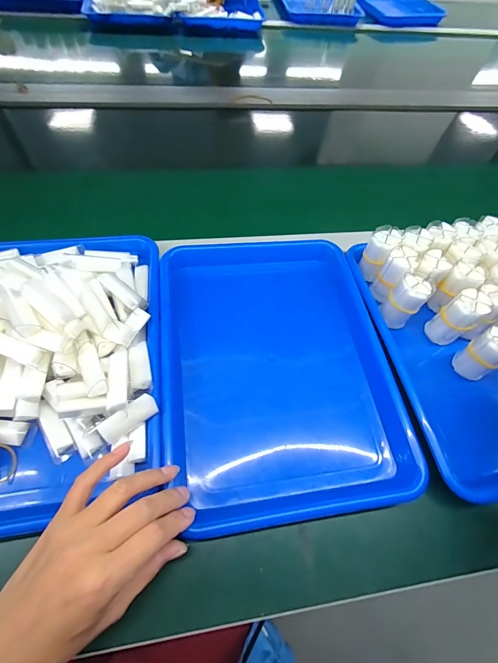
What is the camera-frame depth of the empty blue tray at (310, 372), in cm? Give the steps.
Opposite edges: (293, 242), (293, 522)
Actual span across the view ~ 33.7 cm
Span in the image = 522 - 242 = 280 px
Focal length ~ 320 px
Depth = focal length * actual span / span in the image = 320 * 33.7 / 280 = 38.5 cm
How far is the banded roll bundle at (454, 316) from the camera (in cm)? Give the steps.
Opposite edges: (431, 341), (486, 295)
Actual span across the view ~ 8.8 cm
Span in the image = sqrt((486 - 431)**2 + (341 - 295)**2) = 72 px
Depth = focal length * actual span / span in the image = 320 * 8.8 / 72 = 39.1 cm
